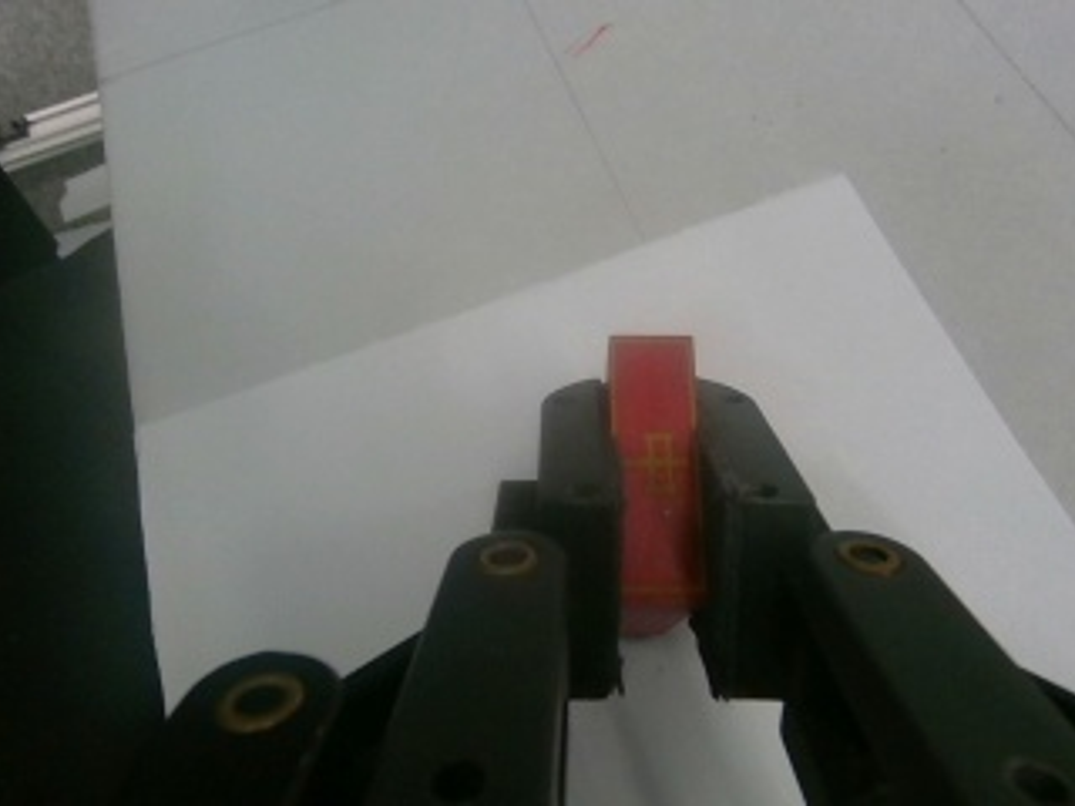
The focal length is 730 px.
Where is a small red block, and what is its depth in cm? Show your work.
Location: (660, 468)
Edges: (651, 336), (660, 628)
Size in pixels = √((660 - 651)² + (628 - 336)²) = 292 px
Actual size ≈ 3.7 cm
Depth = focal length × actual size / size in pixels = 730 × 3.7 / 292 = 9.2 cm
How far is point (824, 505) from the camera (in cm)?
12.3
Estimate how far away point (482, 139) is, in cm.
16.3
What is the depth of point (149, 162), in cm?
16.9
